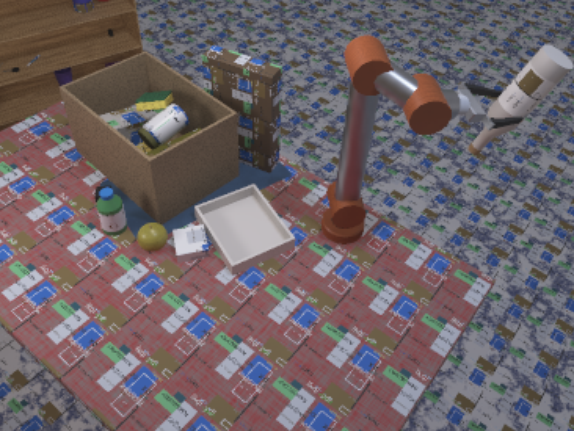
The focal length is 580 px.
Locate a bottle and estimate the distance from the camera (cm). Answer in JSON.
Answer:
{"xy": [112, 213], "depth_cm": 139.7}

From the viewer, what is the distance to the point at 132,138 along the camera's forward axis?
1.570 meters

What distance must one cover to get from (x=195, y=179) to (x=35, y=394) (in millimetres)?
1042

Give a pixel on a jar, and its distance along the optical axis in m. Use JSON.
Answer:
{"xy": [163, 126], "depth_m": 1.441}

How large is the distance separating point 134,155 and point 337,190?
1.581 feet

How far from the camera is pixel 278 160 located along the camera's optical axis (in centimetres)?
164.0

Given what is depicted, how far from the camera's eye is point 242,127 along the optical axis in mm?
1541

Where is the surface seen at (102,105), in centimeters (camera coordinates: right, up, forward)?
(-50.6, 30.4, 160.9)

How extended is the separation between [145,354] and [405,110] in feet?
2.390

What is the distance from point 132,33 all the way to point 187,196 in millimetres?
1337

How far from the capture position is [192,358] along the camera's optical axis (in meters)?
1.245

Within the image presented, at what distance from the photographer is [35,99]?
2.486 m

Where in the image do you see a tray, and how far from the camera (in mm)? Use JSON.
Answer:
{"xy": [243, 228], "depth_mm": 1477}

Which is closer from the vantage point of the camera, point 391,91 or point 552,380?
point 391,91

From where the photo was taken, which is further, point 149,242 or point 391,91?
point 149,242

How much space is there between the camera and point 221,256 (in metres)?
1.406

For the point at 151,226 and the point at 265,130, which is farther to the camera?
the point at 265,130

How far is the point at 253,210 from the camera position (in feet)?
4.977

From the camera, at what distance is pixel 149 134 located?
4.701 feet

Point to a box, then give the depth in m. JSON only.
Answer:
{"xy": [190, 243], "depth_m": 1.406}

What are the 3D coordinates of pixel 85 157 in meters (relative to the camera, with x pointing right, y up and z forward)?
(-0.552, 0.163, 1.626)
